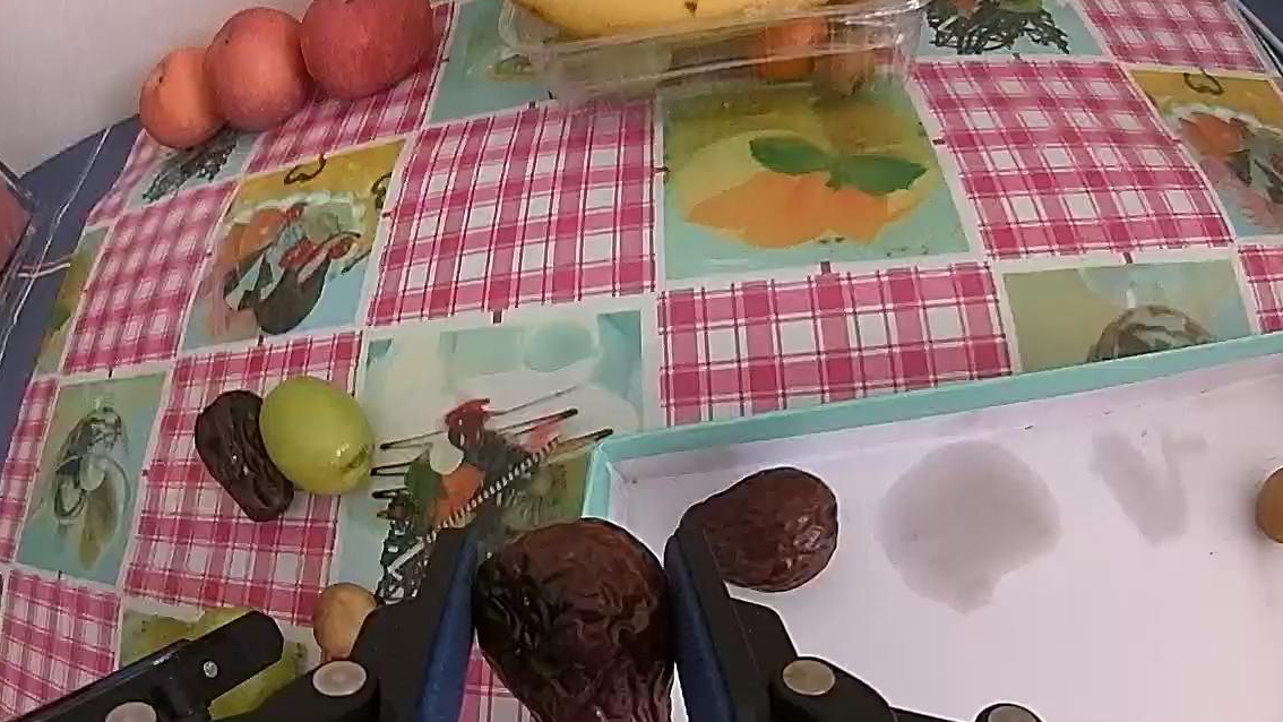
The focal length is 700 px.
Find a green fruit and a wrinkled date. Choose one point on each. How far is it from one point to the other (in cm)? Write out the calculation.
Green fruit: pixel (318, 438), depth ~ 22.7 cm
Wrinkled date: pixel (230, 443), depth ~ 24.4 cm
Difference in the image plane ~ 4.4 cm
Depth difference = 24.4 - 22.7 = 1.7 cm
Distance = sqrt(difference in the image plane**2 + depth difference**2) = sqrt(4.4**2 + 1.7**2) = 4.7 cm
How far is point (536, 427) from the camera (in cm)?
23.9
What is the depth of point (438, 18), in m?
0.388
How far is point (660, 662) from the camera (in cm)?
10.1
